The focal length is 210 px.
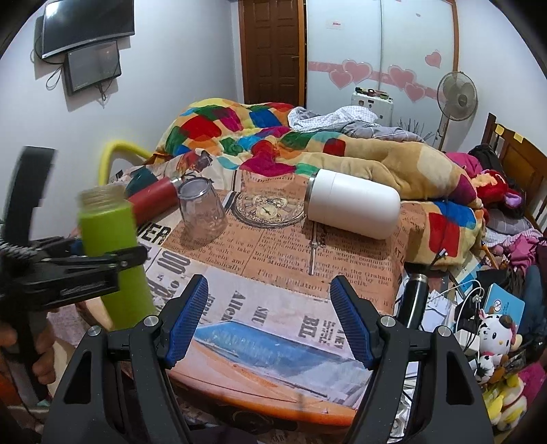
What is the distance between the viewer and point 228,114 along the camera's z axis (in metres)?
0.864

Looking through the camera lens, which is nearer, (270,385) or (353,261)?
(270,385)

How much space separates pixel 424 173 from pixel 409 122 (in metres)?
1.634

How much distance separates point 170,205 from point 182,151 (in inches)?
15.93

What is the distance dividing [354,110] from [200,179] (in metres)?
0.896

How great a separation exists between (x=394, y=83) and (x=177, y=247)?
2.163 meters

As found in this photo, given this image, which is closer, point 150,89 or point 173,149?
point 173,149

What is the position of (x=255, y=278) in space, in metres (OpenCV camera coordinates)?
(-0.015, 0.071, 0.279)

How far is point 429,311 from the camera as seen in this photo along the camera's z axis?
354 mm

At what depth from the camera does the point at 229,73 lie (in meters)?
2.178

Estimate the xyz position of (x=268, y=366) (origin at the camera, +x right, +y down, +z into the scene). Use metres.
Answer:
(0.001, 0.156, 0.196)

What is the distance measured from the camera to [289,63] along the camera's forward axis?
6.725 ft

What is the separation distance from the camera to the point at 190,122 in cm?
76.5

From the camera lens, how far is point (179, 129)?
2.491ft

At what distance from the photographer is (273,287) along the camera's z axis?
0.269 meters

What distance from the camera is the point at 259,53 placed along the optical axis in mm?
2053
